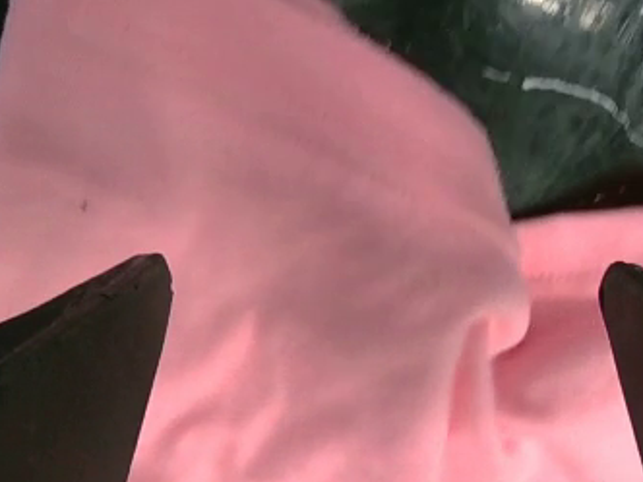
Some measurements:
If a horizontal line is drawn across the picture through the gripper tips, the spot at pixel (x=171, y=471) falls below it.
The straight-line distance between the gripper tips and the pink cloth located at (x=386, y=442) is 5.3 centimeters.
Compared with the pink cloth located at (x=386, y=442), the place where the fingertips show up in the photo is higher.
